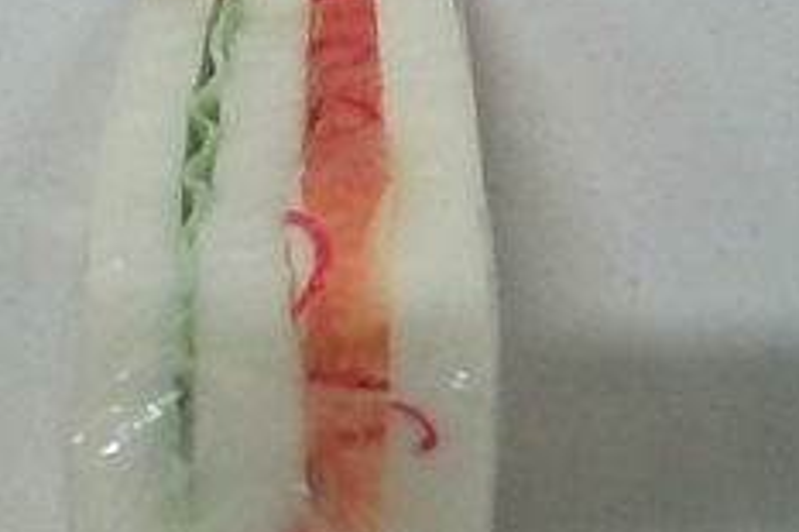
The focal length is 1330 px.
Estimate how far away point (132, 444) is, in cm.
13.5
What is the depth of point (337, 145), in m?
0.153
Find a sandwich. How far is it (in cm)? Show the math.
Position in the image: (286, 492)
Edges: (70, 437), (498, 437)
Size in pixels = 498 - 70 = 428 px
Real size ≈ 4.5 cm
Depth = focal length × real size / size in pixels = 1330 × 4.5 / 428 = 14.0 cm
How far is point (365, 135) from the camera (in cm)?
15.4
